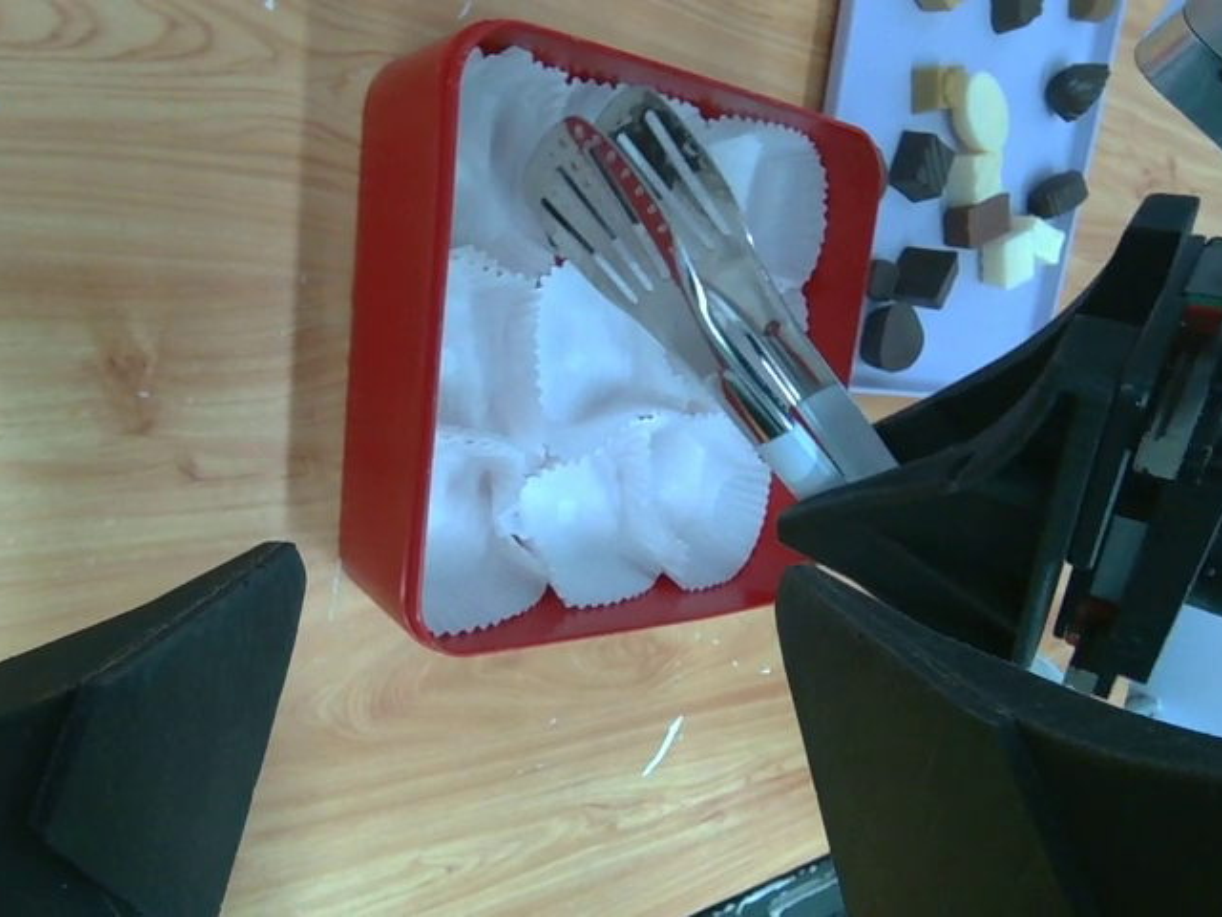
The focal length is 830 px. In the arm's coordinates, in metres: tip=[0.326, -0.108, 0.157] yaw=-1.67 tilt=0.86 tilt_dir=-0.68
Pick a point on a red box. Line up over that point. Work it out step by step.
Red box: at (409, 113)
Spot straight below the gripper: (298, 448)
Offset right in the image ≈ 0.021 m
Offset up in the image ≈ 0.099 m
Image right, in the arm's axes = (cos(yaw), sin(yaw)) = (cos(-1.67), sin(-1.67)) = (-0.099, -0.995)
Image up, in the arm's axes = (-sin(yaw), cos(yaw)) = (0.995, -0.099)
Move = offset right * image right + offset up * image up = 0.021 * (-0.099, -0.995) + 0.099 * (0.995, -0.099) = (0.096, -0.031) m
Target = tip + move = (0.326, -0.108) + (0.096, -0.031) = (0.422, -0.139) m
Length of the move = sqrt(0.096^2 + (-0.031)^2) = 0.101 m
Lined up to begin with (within 0.02 m)? 0.101 >= 0.02, so no
